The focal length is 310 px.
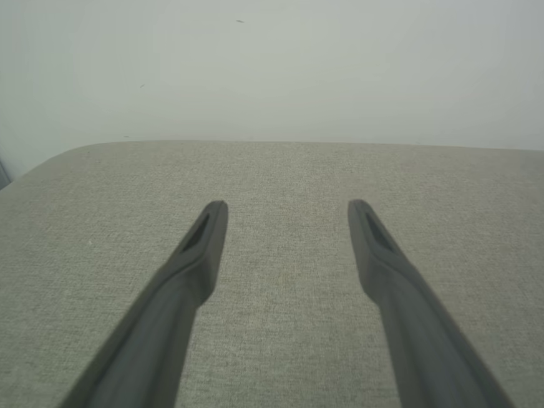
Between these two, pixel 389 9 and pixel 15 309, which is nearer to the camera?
pixel 15 309

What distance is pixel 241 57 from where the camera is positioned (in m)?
0.580

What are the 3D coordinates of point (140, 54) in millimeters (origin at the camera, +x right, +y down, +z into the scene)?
(-259, -294, 604)

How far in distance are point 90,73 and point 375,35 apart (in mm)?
575

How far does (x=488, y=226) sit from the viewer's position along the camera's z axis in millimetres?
282

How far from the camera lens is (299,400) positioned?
181mm

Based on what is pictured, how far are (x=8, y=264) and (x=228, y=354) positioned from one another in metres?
0.217

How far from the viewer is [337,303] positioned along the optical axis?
0.746 feet

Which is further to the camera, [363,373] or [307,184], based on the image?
[307,184]

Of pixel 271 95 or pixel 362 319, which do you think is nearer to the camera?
pixel 362 319

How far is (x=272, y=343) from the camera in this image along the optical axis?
207mm

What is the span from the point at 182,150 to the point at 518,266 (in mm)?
437

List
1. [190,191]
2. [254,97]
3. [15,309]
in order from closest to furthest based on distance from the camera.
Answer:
[15,309], [190,191], [254,97]

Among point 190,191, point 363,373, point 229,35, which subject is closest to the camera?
point 363,373

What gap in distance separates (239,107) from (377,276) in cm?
60.7

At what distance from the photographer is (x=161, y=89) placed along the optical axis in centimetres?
63.7

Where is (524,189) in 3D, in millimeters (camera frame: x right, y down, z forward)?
(299, -17, 333)

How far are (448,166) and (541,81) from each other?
1.243 feet

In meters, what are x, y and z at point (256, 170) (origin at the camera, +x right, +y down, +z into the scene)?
(-0.019, -0.043, 0.393)

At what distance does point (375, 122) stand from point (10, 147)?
0.868 m

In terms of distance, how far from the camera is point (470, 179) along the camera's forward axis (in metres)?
0.354

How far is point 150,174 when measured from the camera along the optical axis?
15.59 inches

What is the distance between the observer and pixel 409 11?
50.1cm
